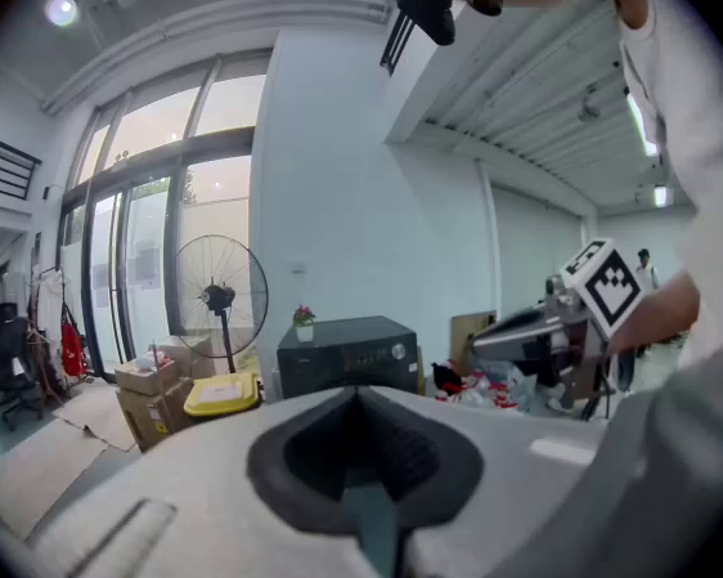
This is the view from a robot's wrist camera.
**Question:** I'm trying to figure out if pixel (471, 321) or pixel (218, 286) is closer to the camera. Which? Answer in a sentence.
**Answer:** That's pixel (218, 286).

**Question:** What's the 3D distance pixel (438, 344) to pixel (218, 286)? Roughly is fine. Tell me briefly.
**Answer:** About 1.8 m.

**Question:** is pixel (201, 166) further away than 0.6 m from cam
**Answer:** yes

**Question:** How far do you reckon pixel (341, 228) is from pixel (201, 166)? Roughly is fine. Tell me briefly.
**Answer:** Approximately 1.7 m.

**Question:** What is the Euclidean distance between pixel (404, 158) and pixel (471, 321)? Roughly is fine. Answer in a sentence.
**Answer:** I'd say 1.6 m.

